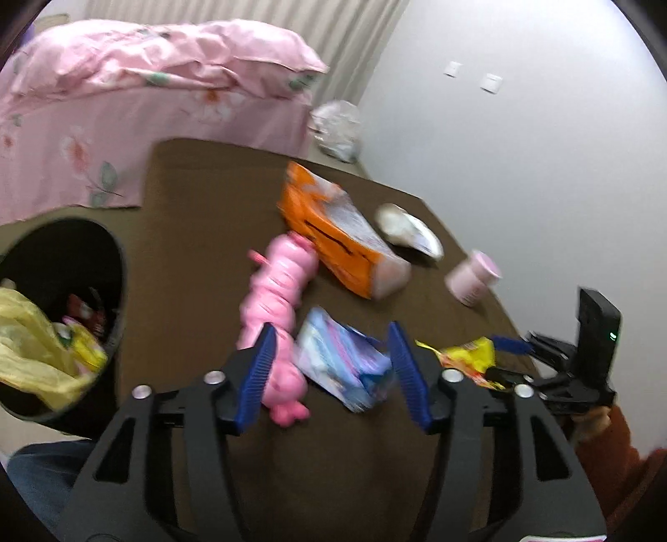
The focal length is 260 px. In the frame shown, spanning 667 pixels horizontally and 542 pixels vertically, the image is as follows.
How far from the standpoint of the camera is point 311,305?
0.21 meters

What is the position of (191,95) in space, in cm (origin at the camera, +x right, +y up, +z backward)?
(-23.1, 28.4, -30.9)

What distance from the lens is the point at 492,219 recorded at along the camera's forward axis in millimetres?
802

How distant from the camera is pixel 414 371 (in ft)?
0.26

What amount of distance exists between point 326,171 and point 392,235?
0.580ft

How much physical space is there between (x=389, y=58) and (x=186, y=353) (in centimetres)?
218.2

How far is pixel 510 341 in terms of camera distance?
23.7 cm

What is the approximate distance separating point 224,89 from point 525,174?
91.2 centimetres

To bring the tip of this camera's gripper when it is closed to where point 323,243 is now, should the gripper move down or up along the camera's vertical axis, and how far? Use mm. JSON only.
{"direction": "up", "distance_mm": 55}

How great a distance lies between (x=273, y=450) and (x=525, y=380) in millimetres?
224

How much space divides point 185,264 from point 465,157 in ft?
3.64

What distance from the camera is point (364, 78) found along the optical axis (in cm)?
175.2

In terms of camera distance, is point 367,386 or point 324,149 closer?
point 367,386

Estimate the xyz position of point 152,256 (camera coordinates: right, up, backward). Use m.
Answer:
(-0.135, 0.008, -0.161)

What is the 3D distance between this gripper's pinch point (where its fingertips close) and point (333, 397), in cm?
6.3

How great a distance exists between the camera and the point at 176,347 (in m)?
0.13

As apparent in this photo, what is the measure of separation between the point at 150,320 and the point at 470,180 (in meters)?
1.10

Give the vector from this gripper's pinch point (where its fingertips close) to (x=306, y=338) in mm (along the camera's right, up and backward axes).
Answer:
(-16, -15, -42)

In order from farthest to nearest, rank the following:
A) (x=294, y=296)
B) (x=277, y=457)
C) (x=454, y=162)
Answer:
1. (x=454, y=162)
2. (x=294, y=296)
3. (x=277, y=457)

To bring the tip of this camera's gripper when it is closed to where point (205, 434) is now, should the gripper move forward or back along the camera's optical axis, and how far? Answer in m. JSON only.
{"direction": "back", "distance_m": 0.081}

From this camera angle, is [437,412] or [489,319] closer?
[437,412]

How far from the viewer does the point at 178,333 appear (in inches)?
5.36

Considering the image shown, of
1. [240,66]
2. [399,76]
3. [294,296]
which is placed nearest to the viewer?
[294,296]

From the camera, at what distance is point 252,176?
1.000ft

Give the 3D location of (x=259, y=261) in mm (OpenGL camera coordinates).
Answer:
(-56, 4, -198)

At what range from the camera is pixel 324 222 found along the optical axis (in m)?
0.22
